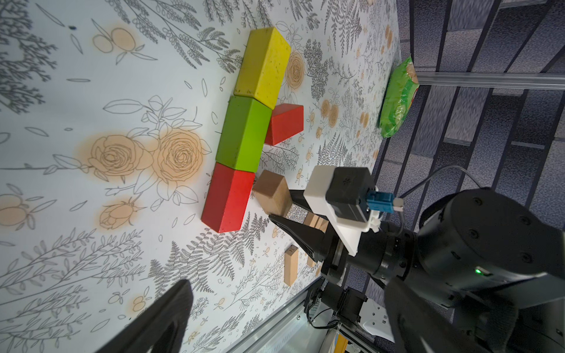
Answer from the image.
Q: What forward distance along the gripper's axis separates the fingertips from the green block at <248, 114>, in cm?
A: 11.5 cm.
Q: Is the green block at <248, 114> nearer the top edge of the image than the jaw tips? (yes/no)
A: Yes.
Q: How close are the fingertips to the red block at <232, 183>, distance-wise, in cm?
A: Distance is 10.6 cm.
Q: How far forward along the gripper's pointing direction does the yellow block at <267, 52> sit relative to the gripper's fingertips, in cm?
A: Estimated 13.6 cm.
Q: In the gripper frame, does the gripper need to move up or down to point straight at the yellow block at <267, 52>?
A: Move the gripper up.
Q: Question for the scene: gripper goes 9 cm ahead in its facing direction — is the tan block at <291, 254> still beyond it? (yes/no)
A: Yes
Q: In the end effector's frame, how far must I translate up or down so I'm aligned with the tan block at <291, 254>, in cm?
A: Move the gripper 19.1 cm down.
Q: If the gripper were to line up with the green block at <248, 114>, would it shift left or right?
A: Left for the green block at <248, 114>.
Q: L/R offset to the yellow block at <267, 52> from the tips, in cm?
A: Best guess: 1.5 cm left.
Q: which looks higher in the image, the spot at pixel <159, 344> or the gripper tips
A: In the image, the gripper tips appear higher than the spot at pixel <159, 344>.
